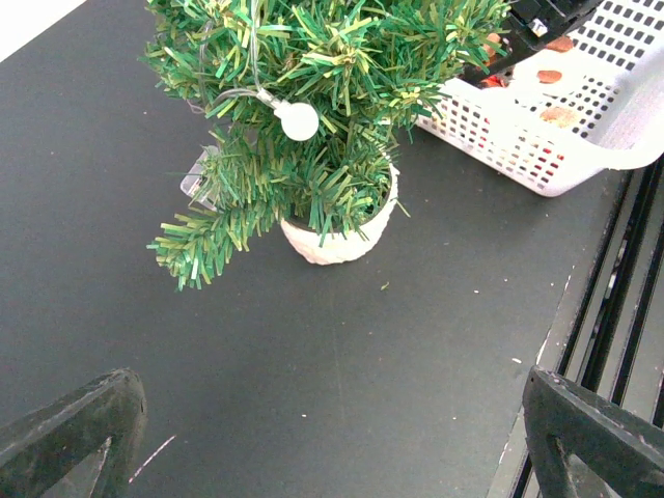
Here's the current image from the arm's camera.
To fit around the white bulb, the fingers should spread 1.5 centimeters.
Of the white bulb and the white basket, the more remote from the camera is the white basket.
